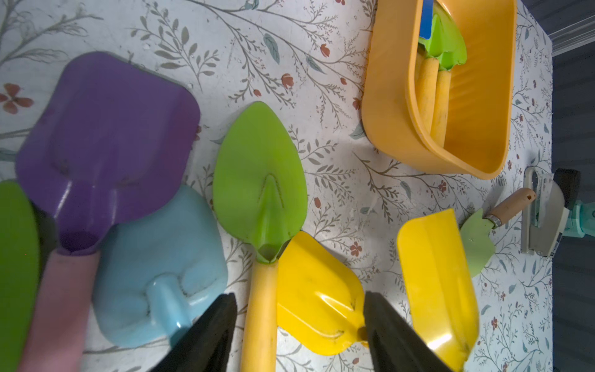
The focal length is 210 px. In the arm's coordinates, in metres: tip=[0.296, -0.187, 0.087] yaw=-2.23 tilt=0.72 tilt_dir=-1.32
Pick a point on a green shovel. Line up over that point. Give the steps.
Green shovel: pixel (260, 180)
Going straight down, the gripper lands at: (262, 273)
Error right in the image ≈ -0.001 m
Error up in the image ≈ 0.057 m
Image right, in the arm's axes = (cos(yaw), sin(yaw)) = (cos(-2.23), sin(-2.23)) = (-0.612, -0.790)
Image up, in the arm's axes = (-sin(yaw), cos(yaw)) = (0.790, -0.612)
Move = error right × image right + error up × image up = -0.001 × (-0.612, -0.790) + 0.057 × (0.790, -0.612) = (0.046, -0.034) m
New position = tip + move = (0.296, -0.187) + (0.046, -0.034) = (0.342, -0.221) m
Length of the move = √(0.046² + (-0.034)²) = 0.057 m
Lined up before the move (within 0.02 m)? 0.057 ≥ 0.02, so no
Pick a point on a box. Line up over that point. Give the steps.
Box: pixel (482, 96)
Going straight down, the gripper lands at: (262, 273)
Error right in the image ≈ 0.263 m
Error up in the image ≈ 0.159 m
Image right, in the arm's axes = (cos(yaw), sin(yaw)) = (cos(-2.23), sin(-2.23)) = (-0.612, -0.790)
Image up, in the arm's axes = (-sin(yaw), cos(yaw)) = (0.790, -0.612)
Move = error right × image right + error up × image up = 0.263 × (-0.612, -0.790) + 0.159 × (0.790, -0.612) = (-0.035, -0.305) m
New position = tip + move = (0.296, -0.187) + (-0.035, -0.305) = (0.261, -0.492) m
Length of the move = √((-0.035)² + (-0.305)²) = 0.307 m
Lined up before the move (within 0.02 m)? 0.307 ≥ 0.02, so no
